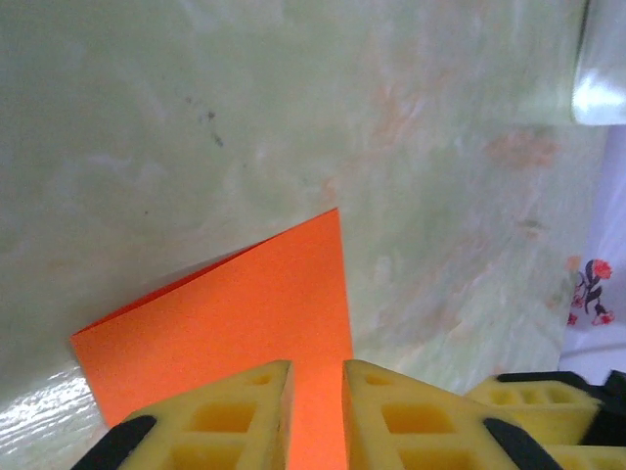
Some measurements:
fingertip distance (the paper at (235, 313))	4.2 cm
